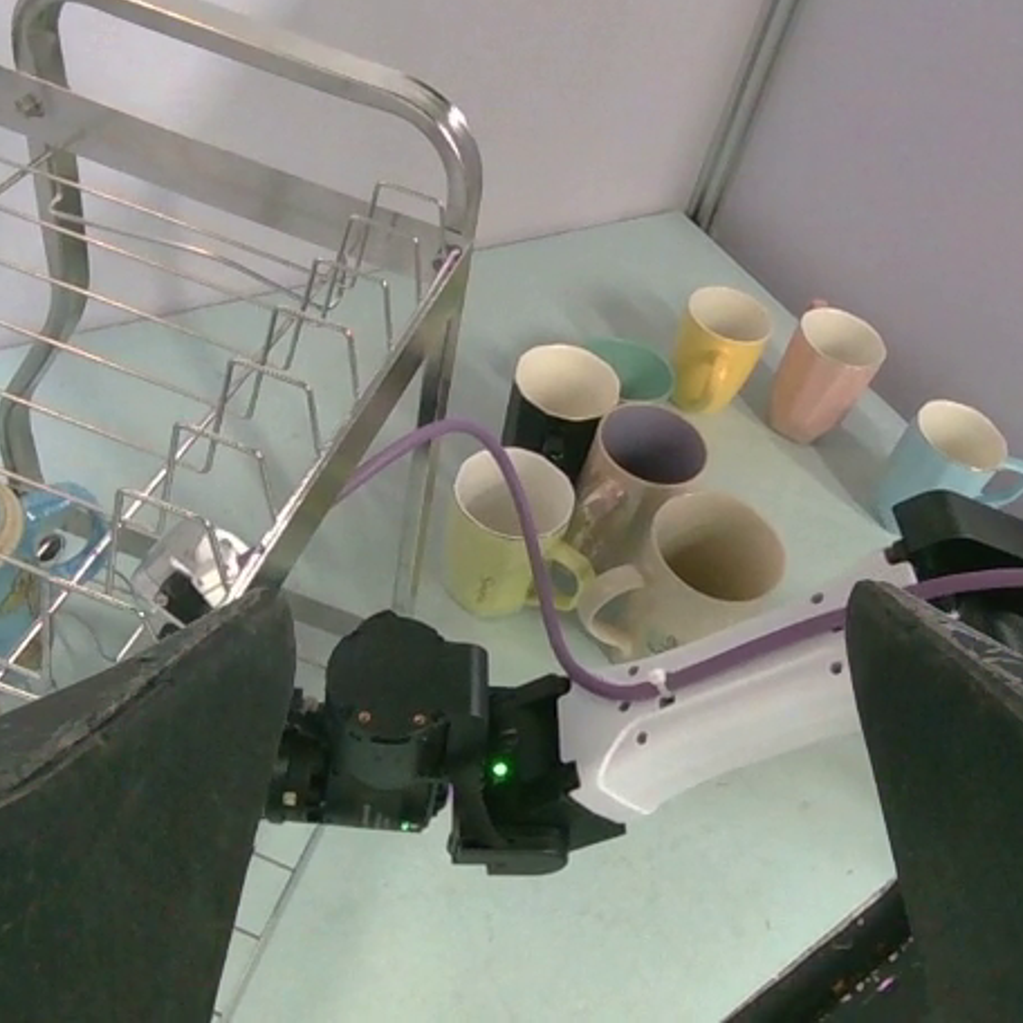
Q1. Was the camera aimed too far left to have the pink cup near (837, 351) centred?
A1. yes

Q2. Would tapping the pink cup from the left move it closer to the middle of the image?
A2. no

